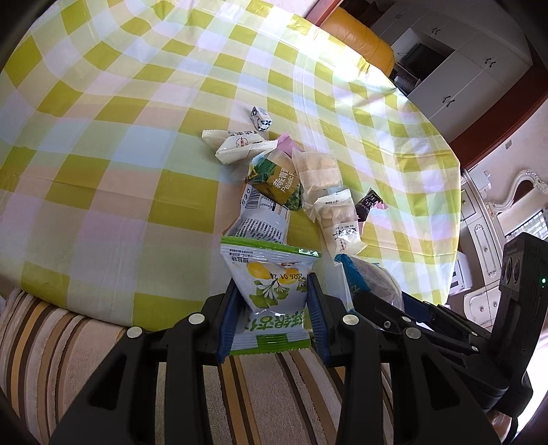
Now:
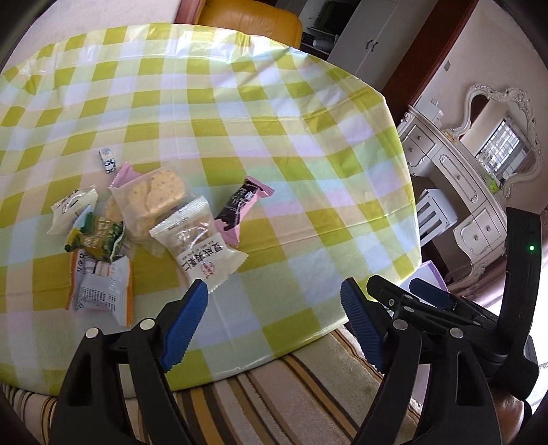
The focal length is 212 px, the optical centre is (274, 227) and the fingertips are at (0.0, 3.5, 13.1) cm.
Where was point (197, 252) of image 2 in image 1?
[341, 229]
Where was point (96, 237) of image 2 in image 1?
[285, 183]
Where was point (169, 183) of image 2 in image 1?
[332, 169]
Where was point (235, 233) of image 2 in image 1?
[362, 226]
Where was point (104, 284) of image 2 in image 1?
[281, 225]
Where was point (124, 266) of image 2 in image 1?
[287, 217]
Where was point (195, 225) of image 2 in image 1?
[343, 209]
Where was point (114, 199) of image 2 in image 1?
[289, 159]
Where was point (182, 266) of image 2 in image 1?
[330, 235]
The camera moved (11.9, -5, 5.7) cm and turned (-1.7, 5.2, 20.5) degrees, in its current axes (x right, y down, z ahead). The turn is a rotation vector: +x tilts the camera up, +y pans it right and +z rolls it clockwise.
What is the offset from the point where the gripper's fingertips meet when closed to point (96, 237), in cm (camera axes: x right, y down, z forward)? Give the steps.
In image 1: (285, 183)
Lens distortion: too large to triangulate
Depth by eye: about 12.4 cm
Right of the camera: about -14.2 cm
Down from the camera: about 0.7 cm
Offset = (right, down, depth) - fingertips = (-14.2, 0.7, 12.4) - (0.0, 3.5, 13.1) = (-14.2, -2.8, -0.7) cm
Between the fingers? no
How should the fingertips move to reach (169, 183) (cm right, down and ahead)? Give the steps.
In image 1: (332, 169)
Lens distortion: too large to triangulate
Depth by eye: about 18.3 cm
Right of the camera: about -10.2 cm
Down from the camera: about -4.2 cm
Offset = (right, down, depth) - fingertips = (-10.2, -4.2, 18.3) - (0.0, 3.5, 13.1) = (-10.2, -7.7, 5.2) cm
Between the fingers? no
